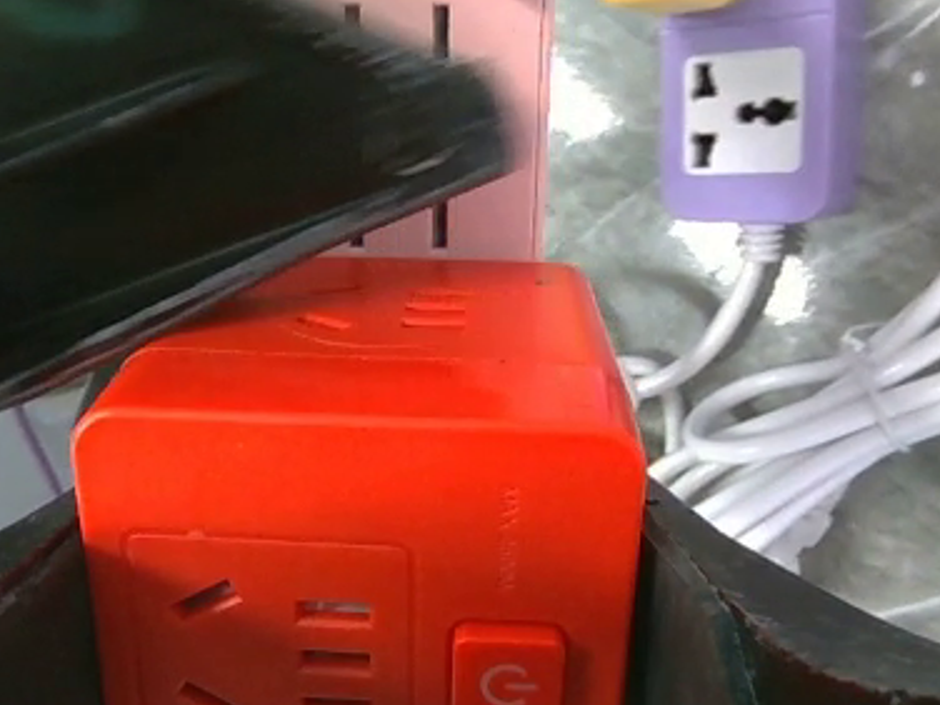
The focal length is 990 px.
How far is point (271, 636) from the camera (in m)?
0.10
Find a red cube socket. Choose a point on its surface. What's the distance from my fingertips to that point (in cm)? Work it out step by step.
Where the fingertips would meet: pixel (378, 465), depth ≈ 14.9 cm
Red cube socket: pixel (346, 473), depth ≈ 9.8 cm
Forward = object depth − fingertip depth = 9.8 − 14.9 = -5.1 cm
Right of the fingertips ≈ -0.1 cm
Down from the fingertips ≈ -0.5 cm
Straight-line distance = √(forward² + right² + down²) = √((-5.1)² + (-0.1)² + (-0.5)²) = 5.1 cm
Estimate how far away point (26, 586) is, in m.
0.09
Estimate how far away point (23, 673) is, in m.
0.09
